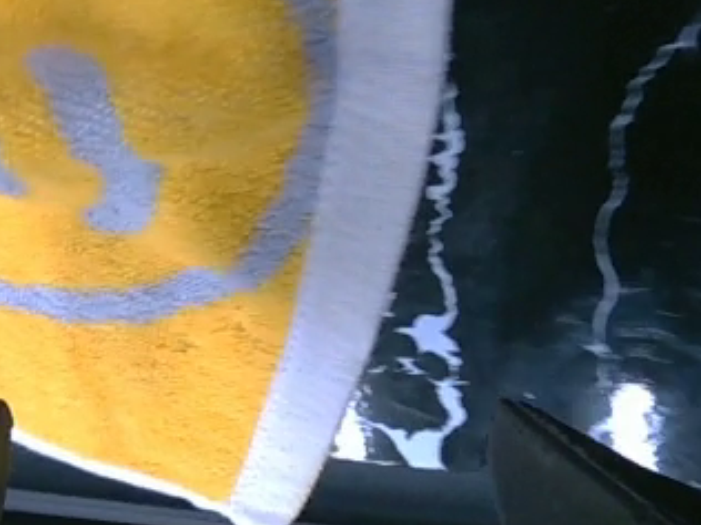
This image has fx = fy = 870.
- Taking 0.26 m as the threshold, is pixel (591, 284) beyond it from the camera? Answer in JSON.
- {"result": false}
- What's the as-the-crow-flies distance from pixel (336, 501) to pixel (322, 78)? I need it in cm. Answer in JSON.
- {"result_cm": 10.4}
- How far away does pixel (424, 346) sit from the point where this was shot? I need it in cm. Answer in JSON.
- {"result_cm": 16.4}
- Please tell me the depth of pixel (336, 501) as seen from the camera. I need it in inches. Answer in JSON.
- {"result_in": 7.8}
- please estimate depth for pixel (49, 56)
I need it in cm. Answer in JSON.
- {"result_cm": 14.5}
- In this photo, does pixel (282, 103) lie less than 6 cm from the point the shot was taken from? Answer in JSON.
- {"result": false}
